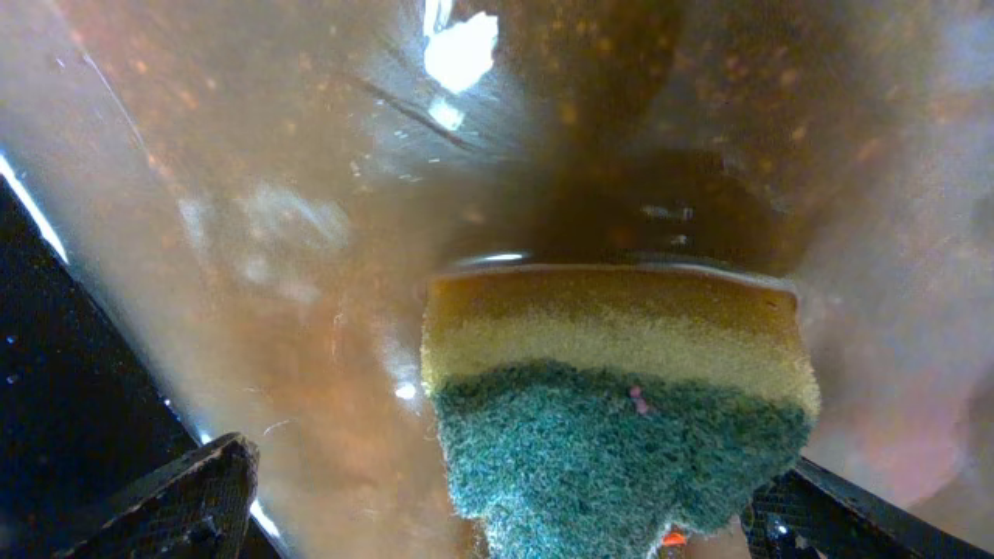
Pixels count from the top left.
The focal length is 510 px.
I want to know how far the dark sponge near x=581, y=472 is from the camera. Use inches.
Approximately 3.0 inches

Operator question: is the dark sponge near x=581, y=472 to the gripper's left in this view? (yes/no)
No

